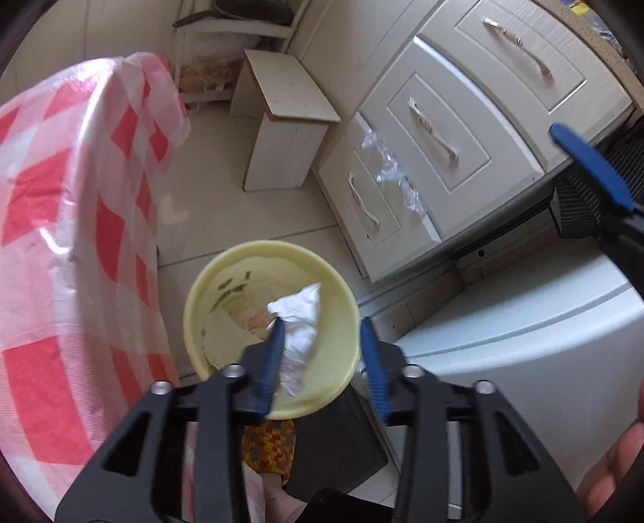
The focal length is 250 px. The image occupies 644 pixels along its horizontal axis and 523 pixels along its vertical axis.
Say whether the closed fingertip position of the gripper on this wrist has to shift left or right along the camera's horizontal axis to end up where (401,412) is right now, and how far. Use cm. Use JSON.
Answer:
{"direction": "right", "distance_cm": 2.5}

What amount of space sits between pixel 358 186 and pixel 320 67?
1.202 feet

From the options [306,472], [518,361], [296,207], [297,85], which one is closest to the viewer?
[518,361]

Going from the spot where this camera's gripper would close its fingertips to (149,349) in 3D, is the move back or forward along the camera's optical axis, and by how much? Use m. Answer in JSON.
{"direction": "forward", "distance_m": 0.071}

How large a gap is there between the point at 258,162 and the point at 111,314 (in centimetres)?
50.1

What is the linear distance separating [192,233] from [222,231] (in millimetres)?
74

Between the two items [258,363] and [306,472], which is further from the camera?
[306,472]

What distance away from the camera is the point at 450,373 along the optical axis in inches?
10.80

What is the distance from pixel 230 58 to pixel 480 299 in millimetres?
1039

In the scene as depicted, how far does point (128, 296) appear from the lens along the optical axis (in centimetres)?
17.2

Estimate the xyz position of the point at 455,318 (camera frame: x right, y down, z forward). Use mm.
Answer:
(309, 130, 497)

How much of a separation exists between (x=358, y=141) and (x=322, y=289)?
0.340 metres

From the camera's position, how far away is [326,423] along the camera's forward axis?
467 millimetres

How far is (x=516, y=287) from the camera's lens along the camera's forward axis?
42.4 centimetres

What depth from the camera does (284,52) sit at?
0.604 meters

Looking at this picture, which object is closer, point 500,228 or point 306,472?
point 306,472

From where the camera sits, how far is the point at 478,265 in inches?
32.52

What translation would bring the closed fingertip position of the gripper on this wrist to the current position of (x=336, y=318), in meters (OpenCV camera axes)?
(0.023, 0.045, 0.213)

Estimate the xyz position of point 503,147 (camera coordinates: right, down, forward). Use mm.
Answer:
(261, -164, 255)

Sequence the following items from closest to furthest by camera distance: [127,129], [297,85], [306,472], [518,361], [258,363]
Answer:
[258,363] < [127,129] < [518,361] < [306,472] < [297,85]

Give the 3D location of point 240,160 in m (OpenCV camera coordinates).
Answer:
(-0.235, -0.297, 0.657)

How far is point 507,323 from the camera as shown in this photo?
0.283 metres

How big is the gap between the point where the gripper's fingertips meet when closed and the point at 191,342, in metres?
0.169

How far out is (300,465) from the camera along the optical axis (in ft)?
1.319

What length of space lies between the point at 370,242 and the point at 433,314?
401mm

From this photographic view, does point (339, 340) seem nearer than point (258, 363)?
No

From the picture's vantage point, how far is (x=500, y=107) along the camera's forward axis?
0.235 meters
